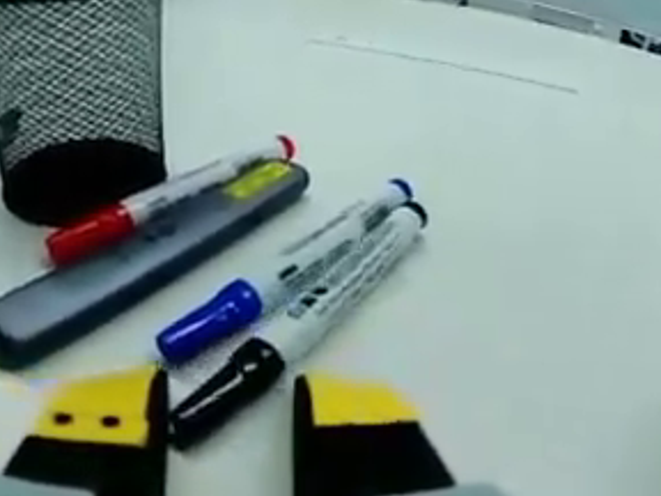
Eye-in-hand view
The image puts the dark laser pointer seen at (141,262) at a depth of 152 mm.
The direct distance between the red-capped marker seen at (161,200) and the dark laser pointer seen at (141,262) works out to 40 mm.
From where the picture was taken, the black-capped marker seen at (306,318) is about 144 mm away.
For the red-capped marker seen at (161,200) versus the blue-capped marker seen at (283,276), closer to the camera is the blue-capped marker.
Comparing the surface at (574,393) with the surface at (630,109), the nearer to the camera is the surface at (574,393).
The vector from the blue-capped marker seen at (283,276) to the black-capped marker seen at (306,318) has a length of 19 mm.
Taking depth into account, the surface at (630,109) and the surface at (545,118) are 171 mm apart.
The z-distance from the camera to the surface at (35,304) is 127 mm.
